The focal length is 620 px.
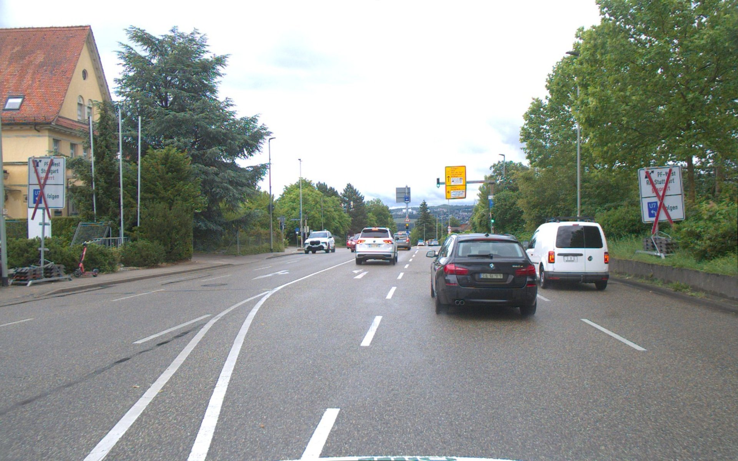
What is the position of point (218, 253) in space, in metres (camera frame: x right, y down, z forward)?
(-10.55, 1.75, 41.98)

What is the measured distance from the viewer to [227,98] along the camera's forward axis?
42.5m

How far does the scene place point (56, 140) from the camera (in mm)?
43755

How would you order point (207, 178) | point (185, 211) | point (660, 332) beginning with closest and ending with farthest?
point (660, 332) → point (185, 211) → point (207, 178)

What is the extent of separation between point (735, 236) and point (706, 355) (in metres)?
8.58

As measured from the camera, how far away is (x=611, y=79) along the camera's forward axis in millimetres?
20343

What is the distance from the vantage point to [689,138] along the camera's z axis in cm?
2134

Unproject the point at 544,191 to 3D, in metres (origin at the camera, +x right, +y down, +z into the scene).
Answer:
(9.40, -1.85, 34.42)

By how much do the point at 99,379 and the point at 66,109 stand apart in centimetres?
4435

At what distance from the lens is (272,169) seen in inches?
1814

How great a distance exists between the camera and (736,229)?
14.9 metres

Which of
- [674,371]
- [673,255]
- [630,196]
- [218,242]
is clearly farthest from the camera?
[218,242]

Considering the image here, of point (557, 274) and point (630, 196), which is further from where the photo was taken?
point (630, 196)

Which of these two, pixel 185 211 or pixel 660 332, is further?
pixel 185 211

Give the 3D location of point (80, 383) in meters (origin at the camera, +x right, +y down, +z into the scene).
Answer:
(-2.99, 1.52, 6.30)

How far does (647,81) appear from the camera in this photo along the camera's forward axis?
76.8 ft

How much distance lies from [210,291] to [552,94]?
2087cm

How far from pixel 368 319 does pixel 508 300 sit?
2.43 meters

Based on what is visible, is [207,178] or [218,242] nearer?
[207,178]

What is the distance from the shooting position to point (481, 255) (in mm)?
10319

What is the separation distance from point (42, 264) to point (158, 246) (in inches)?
345

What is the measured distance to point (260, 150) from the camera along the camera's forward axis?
44.3 meters

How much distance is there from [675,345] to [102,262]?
22.0 metres
